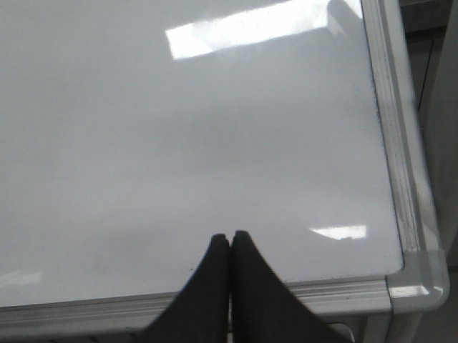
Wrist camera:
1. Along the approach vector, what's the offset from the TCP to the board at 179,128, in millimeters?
113mm along the approach axis.
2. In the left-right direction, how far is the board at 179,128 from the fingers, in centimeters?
For the board at 179,128: 3.1cm left.
